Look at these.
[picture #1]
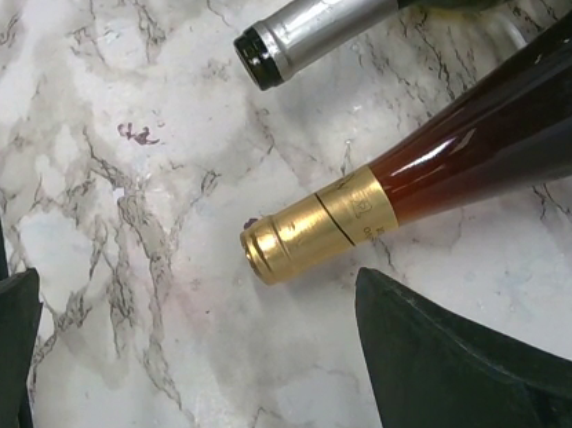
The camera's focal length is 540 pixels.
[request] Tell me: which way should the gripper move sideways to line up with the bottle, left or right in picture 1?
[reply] Right.
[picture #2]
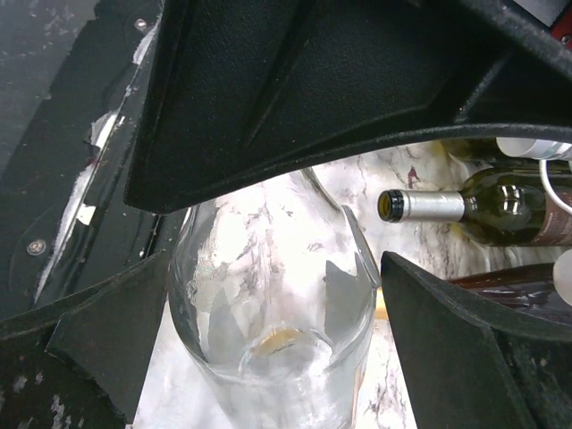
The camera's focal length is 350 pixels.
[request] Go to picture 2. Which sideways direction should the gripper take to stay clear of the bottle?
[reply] Left.
